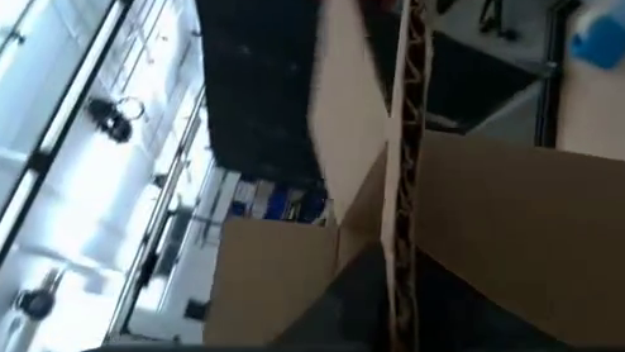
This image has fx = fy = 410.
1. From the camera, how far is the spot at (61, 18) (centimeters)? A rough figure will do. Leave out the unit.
373
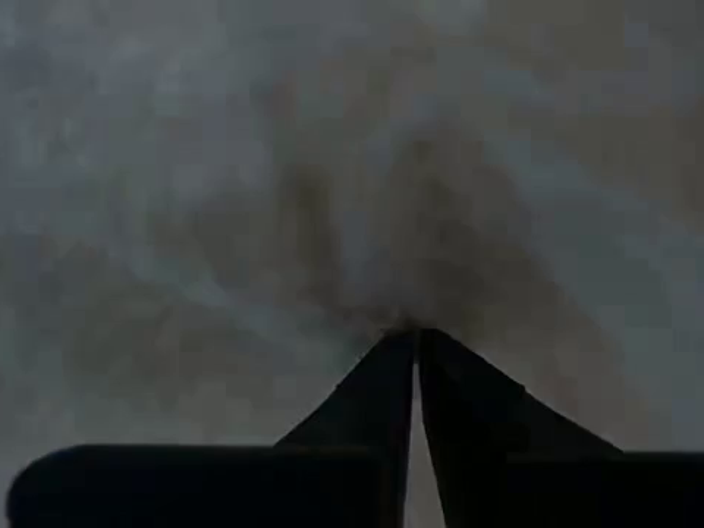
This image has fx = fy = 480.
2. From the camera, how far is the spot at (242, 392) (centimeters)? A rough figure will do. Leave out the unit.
11
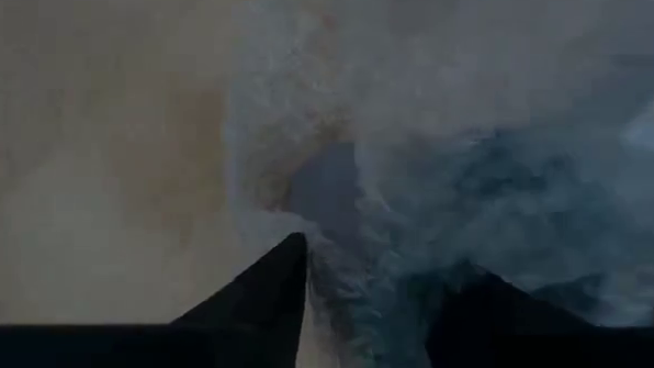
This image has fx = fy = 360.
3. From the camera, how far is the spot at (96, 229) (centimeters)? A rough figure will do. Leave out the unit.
16
